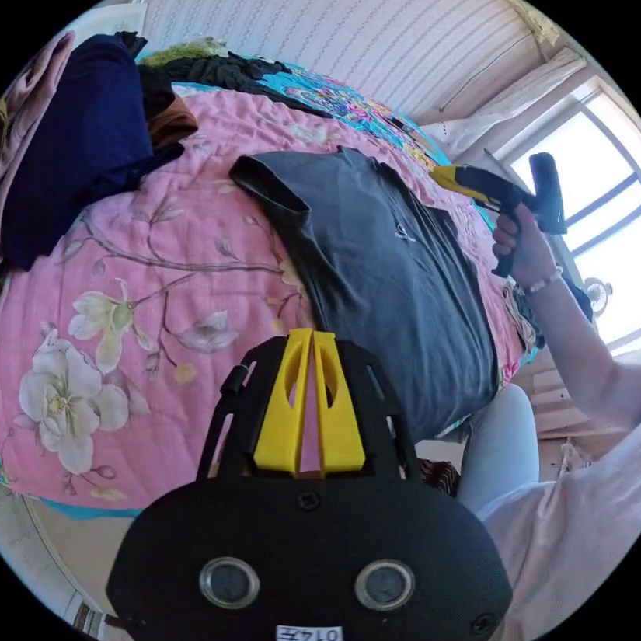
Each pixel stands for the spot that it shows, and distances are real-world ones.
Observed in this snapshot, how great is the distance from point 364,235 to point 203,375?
0.295 meters

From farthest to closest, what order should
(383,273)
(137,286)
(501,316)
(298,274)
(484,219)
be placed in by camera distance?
(484,219), (501,316), (383,273), (298,274), (137,286)

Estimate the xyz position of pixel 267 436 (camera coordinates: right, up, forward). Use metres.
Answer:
(-0.017, -0.038, 0.064)

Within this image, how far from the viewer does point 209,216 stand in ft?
0.710

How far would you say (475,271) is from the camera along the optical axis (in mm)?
474

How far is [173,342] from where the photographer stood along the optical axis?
165 millimetres

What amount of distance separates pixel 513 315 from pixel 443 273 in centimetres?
49.6

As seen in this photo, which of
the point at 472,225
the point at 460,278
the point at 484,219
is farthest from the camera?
the point at 484,219

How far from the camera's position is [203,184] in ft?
0.764

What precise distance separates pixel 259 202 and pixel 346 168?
0.839 feet

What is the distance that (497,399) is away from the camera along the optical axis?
0.437m

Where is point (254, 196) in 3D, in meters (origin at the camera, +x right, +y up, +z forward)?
(-0.086, 0.164, 0.254)

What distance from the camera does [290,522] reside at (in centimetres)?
3.8

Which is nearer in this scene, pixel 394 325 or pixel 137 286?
pixel 137 286

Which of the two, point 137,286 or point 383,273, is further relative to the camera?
point 383,273

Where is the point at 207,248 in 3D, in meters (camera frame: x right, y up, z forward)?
(-0.118, 0.076, 0.203)

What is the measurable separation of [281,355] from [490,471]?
0.515 metres

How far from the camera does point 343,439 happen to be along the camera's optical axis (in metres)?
0.065

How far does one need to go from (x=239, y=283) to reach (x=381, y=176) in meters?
0.471

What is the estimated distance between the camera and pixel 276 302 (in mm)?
225

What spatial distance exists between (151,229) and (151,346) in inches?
5.09

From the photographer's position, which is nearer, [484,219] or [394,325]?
[394,325]

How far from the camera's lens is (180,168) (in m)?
0.229
